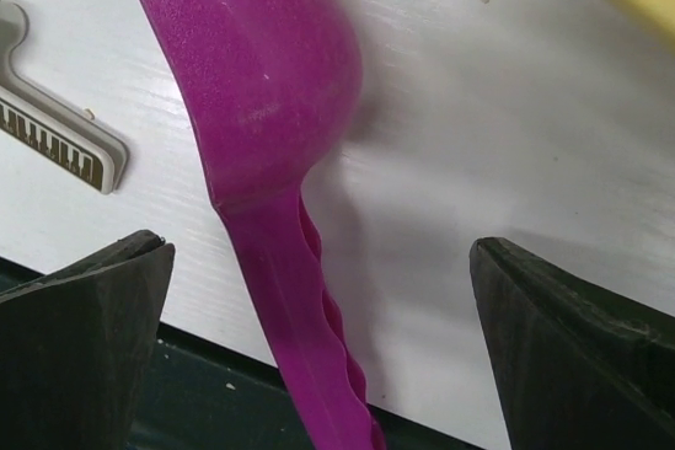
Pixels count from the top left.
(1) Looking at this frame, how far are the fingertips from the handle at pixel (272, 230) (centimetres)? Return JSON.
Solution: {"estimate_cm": 1.5}
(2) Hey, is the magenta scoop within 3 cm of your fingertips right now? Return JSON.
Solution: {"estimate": false}
